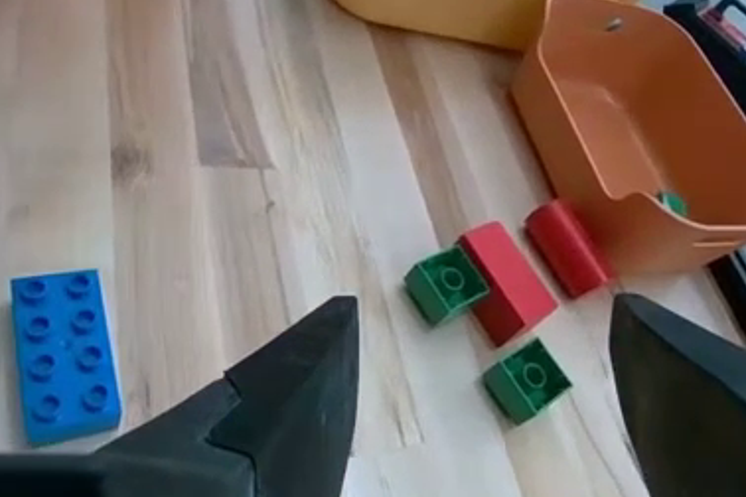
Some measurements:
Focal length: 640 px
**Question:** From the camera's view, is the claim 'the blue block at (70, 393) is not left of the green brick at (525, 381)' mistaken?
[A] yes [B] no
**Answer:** A

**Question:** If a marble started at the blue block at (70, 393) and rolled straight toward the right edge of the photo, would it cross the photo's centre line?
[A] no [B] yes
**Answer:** B

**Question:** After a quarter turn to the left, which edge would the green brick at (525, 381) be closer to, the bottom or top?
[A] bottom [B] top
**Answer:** B

